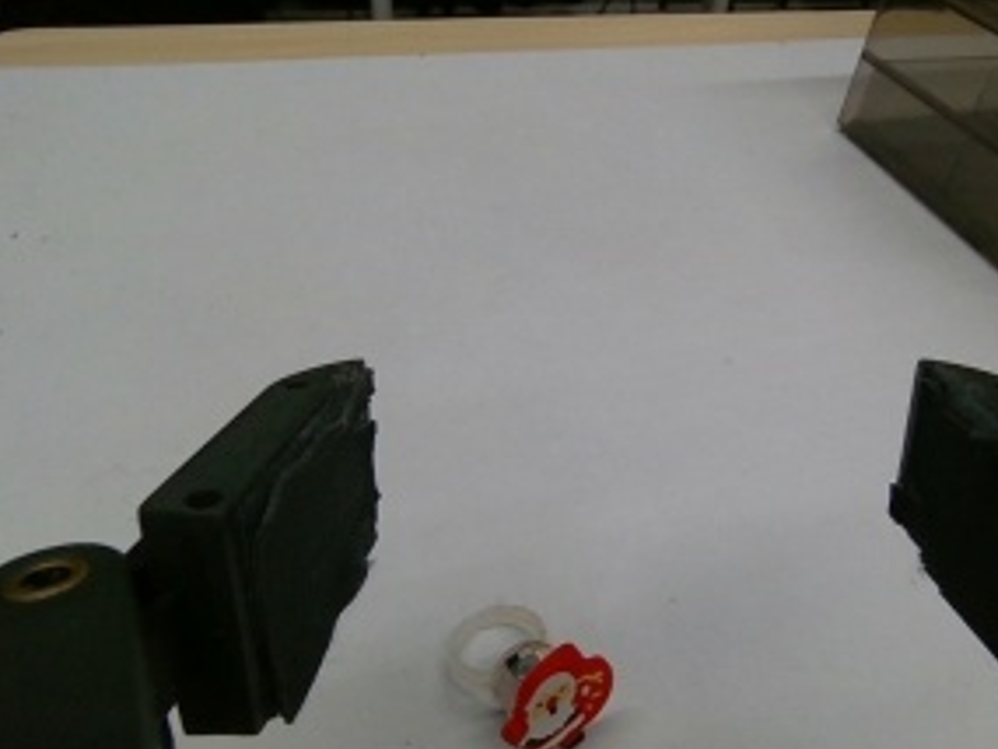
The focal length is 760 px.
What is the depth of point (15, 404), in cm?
18.8
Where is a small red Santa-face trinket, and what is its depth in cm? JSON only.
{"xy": [548, 684], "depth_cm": 13.6}
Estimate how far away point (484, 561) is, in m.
0.176
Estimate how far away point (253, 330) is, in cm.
21.5
